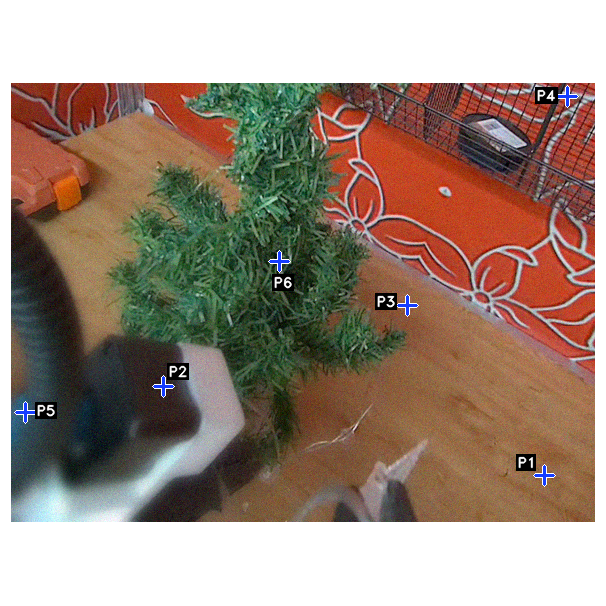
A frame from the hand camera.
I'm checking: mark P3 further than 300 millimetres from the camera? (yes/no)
yes
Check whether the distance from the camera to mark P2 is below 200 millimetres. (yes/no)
yes
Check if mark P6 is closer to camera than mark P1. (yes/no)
yes
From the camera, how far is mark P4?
approx. 518 millimetres
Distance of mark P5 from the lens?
approx. 109 millimetres
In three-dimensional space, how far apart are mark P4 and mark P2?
approx. 569 millimetres
